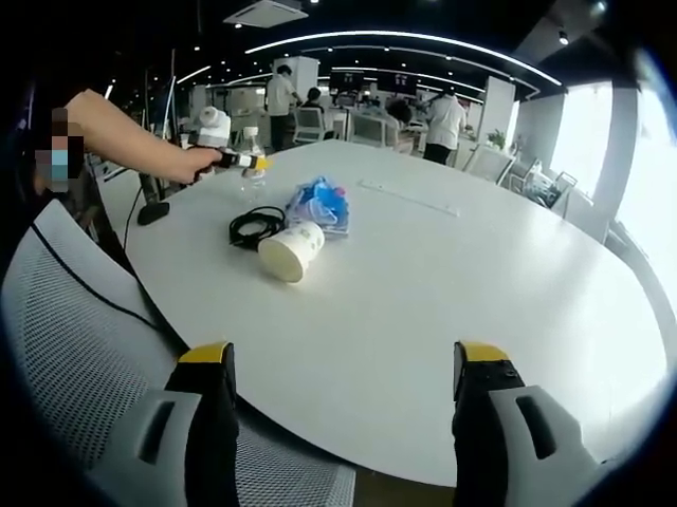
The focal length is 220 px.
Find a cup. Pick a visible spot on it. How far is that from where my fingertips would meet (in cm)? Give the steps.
Where the fingertips would meet: pixel (359, 341), depth ≈ 12.8 cm
Cup: pixel (288, 252), depth ≈ 28.1 cm
Ahead = object depth − fingertip depth = 28.1 − 12.8 = 15.3 cm
Right of the fingertips ≈ -7.9 cm
Down from the fingertips ≈ -5.2 cm
Total distance = √(ahead² + right² + down²) = √(15.3² + (-7.9)² + (-5.2)²) = 18.0 cm
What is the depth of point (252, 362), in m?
0.207
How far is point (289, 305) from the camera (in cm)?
27.7
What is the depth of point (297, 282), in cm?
31.1
